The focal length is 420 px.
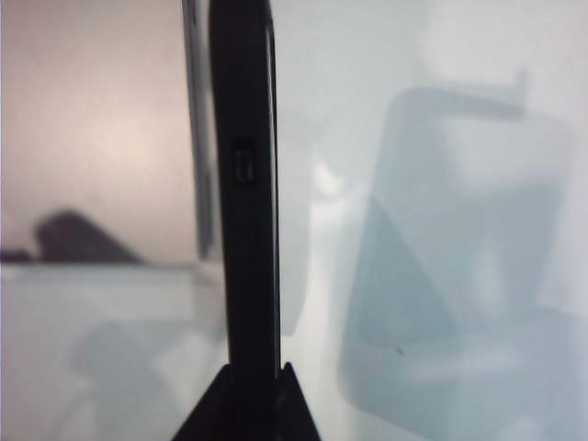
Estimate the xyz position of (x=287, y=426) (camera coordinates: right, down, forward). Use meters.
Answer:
(-0.002, 0.039, 0.078)

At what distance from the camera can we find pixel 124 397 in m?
0.25

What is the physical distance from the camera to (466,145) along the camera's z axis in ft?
0.66

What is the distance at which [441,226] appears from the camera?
0.21 meters

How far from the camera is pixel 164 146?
209mm

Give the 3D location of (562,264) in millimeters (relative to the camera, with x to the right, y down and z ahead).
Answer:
(124, 21, 197)

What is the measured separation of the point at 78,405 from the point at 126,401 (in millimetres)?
32

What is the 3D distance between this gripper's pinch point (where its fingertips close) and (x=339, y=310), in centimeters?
12.8

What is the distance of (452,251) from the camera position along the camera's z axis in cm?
20.6

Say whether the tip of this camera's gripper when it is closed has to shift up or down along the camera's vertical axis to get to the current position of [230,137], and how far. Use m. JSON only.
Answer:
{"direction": "up", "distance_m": 0.053}

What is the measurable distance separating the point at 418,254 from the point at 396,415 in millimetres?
87

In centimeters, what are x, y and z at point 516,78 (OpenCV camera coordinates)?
(10.0, -6.5, 19.3)

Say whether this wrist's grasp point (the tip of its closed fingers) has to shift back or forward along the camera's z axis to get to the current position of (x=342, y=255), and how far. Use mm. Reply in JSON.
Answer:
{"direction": "forward", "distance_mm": 121}

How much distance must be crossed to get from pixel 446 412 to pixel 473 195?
0.11 metres

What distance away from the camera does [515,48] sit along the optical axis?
0.19 meters

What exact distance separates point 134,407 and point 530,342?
0.22 m

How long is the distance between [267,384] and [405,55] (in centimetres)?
16.9

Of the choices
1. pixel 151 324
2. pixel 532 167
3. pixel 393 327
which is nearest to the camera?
pixel 532 167

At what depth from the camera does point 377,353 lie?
219mm

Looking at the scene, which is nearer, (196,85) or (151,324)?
(196,85)

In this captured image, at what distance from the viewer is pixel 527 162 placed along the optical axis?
7.70 inches

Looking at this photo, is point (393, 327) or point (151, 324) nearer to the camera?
point (393, 327)

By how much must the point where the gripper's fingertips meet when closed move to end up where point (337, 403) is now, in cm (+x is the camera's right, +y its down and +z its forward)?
(2.9, 6.2, 13.0)

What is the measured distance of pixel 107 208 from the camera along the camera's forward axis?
218 mm

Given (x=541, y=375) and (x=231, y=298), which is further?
(x=541, y=375)

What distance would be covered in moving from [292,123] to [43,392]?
0.22m

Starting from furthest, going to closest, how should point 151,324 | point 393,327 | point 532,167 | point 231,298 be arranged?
point 151,324 → point 393,327 → point 532,167 → point 231,298
